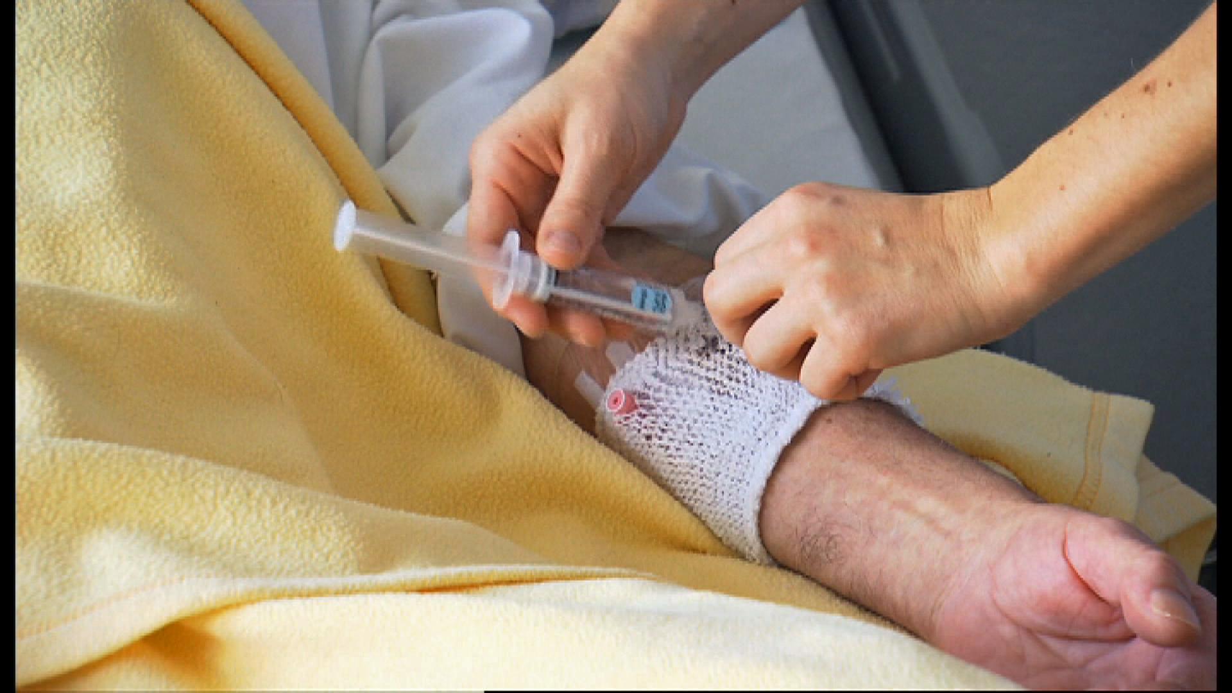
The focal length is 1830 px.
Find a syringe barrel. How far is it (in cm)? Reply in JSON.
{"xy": [591, 290], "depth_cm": 66.9}
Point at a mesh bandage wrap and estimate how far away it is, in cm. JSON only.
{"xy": [708, 428], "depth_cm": 68.9}
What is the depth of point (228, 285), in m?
0.662
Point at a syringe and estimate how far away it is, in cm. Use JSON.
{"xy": [519, 271], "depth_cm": 65.5}
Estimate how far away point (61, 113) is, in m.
0.650
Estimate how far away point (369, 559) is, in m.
0.556
